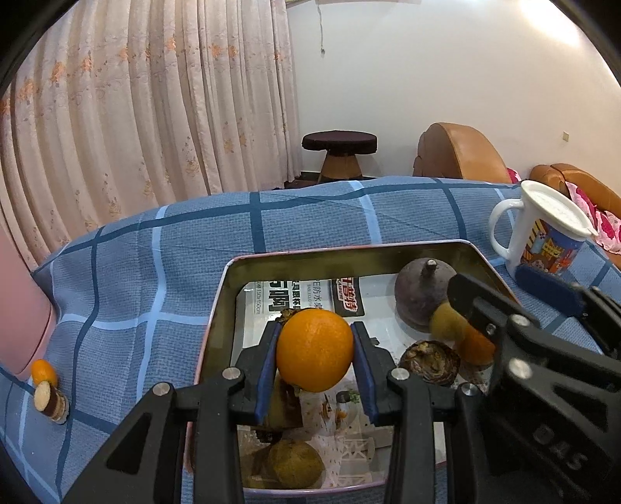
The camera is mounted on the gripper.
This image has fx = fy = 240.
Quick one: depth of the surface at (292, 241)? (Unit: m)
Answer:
Close to 0.212 m.
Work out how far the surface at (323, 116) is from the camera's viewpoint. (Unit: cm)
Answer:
Around 205.0 cm.
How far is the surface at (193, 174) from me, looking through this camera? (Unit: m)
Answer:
That's 1.092 m.
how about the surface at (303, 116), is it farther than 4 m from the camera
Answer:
nope
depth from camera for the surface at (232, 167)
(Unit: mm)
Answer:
Somewhere near 1451 mm.
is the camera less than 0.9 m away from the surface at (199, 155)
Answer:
nope
